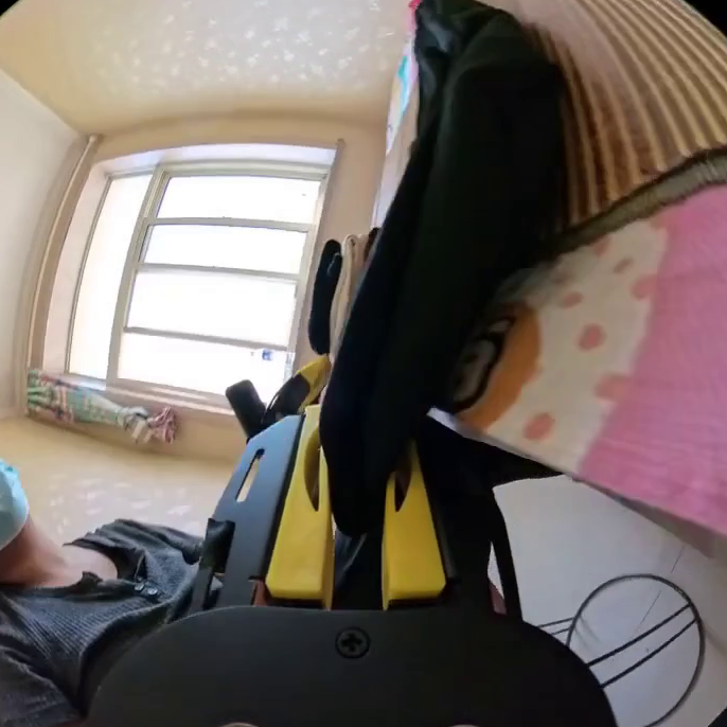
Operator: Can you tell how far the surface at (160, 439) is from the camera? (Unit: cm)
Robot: 160.5 centimetres from the camera.
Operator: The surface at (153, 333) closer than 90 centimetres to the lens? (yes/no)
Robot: No
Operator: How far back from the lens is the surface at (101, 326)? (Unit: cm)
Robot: Roughly 189.6 centimetres.
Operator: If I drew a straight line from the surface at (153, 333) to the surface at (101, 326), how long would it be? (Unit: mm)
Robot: That's roughly 610 millimetres.
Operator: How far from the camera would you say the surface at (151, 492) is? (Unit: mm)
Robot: I'd estimate 1177 millimetres.
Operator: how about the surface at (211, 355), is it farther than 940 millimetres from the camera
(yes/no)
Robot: Yes
